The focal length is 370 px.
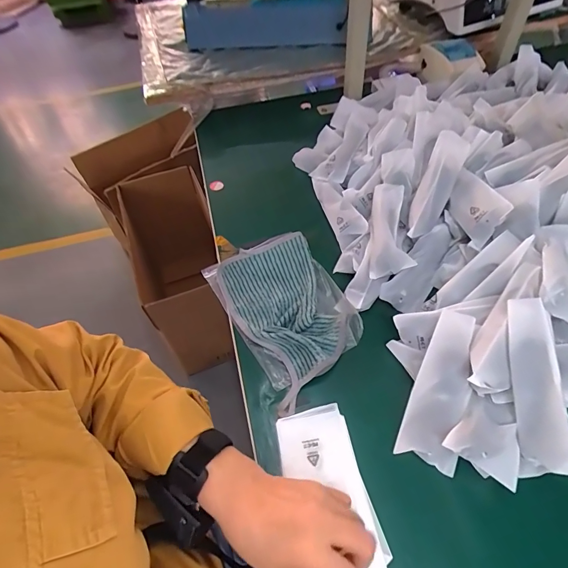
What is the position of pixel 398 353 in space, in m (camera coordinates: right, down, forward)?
(0.132, 0.080, 0.429)

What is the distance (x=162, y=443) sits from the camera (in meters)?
0.339

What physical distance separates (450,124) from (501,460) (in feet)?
1.529

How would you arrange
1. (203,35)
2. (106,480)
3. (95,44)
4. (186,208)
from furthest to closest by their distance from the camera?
(95,44) > (186,208) > (203,35) > (106,480)

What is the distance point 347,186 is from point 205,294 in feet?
1.570

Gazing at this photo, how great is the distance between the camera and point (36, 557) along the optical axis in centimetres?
18.8

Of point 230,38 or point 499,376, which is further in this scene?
point 230,38

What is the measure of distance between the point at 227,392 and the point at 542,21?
1.293 meters

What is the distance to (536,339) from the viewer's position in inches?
14.22

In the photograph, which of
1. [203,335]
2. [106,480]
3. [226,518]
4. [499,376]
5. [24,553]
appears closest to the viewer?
[24,553]

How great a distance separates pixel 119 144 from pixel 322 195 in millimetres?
1017

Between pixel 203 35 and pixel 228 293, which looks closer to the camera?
pixel 228 293

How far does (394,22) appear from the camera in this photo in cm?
85.0

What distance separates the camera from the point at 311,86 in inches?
31.61

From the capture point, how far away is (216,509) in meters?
0.312

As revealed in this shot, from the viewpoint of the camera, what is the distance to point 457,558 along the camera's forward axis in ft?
1.108

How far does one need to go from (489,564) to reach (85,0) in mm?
2404

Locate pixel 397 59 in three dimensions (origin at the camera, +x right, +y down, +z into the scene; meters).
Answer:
(0.242, -0.477, 0.795)

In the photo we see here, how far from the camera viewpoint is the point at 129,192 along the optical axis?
1250 millimetres

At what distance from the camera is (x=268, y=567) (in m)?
0.291

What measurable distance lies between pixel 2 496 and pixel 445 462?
0.355 meters

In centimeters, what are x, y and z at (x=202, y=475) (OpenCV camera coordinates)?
(-6.9, 16.4, 31.9)
